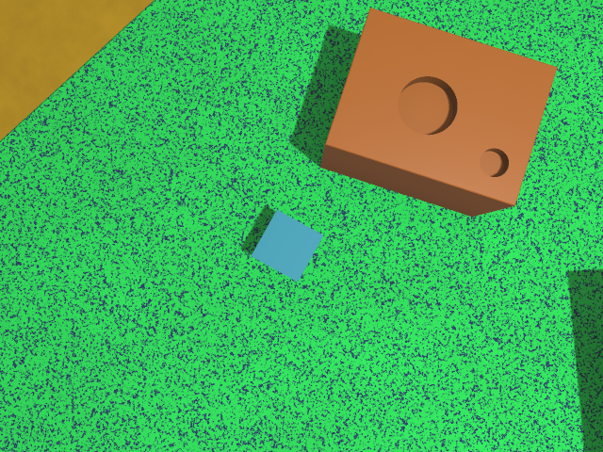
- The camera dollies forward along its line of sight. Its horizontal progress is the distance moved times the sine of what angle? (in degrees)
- around 4 degrees
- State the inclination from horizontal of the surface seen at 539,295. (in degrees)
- around 0 degrees
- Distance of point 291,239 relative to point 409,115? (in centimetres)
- around 10 centimeters
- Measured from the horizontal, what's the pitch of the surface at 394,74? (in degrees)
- around 0 degrees
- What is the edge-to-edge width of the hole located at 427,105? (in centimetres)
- around 3 centimeters
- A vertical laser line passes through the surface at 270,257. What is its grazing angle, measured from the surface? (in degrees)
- around 90 degrees
